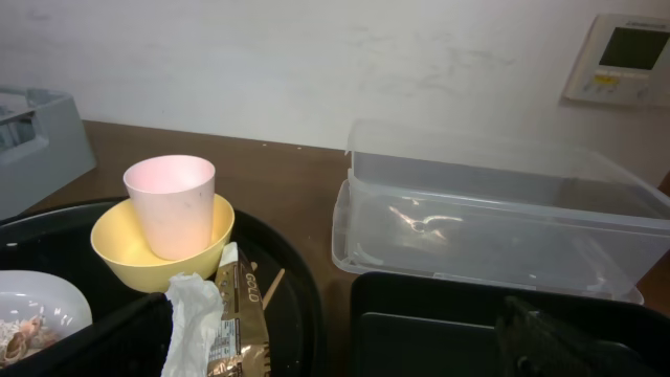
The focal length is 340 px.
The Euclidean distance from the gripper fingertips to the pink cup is 290 millimetres.
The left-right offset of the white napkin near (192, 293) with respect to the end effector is 91 millimetres to the left.
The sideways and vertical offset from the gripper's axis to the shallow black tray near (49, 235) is 299 millimetres to the left and 122 millimetres down.
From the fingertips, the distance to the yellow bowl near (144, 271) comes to 227 millimetres.
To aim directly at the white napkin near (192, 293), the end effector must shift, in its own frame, down.
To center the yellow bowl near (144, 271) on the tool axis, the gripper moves 148 millimetres to the left and 99 millimetres down.
